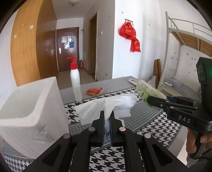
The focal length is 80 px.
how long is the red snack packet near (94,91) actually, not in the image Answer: In real life, the red snack packet near (94,91) is about 84 millimetres long.
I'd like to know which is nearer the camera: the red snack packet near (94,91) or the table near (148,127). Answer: Between the red snack packet near (94,91) and the table near (148,127), the lens is nearest to the table.
